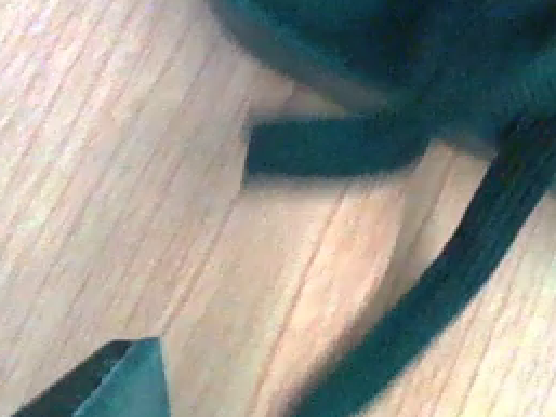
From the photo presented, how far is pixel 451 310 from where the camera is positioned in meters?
0.170

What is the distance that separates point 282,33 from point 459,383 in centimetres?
7.8

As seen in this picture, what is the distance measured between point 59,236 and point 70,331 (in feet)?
0.064

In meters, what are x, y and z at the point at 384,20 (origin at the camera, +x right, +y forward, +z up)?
(0.019, 0.147, 0.033)

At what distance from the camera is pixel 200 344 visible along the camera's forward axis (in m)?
0.180

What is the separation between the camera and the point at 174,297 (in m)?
0.181

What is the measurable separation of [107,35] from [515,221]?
0.098 m

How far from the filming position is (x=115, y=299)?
183 millimetres

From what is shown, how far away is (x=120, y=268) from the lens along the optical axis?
0.602ft

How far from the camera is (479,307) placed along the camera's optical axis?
0.173 metres

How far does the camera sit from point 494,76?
13.7 centimetres

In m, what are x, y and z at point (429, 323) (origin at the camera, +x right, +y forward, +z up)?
(0.031, 0.172, -0.023)

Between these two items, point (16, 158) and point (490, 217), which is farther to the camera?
point (16, 158)

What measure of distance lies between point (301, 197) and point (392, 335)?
0.111 ft

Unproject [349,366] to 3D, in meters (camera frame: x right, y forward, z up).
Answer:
(0.015, 0.174, -0.031)

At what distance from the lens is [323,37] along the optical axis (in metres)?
0.154

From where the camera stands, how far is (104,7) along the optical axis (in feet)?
0.624

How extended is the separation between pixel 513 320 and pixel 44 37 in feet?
0.387

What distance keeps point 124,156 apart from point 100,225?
0.60 inches

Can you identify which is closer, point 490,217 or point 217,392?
point 490,217
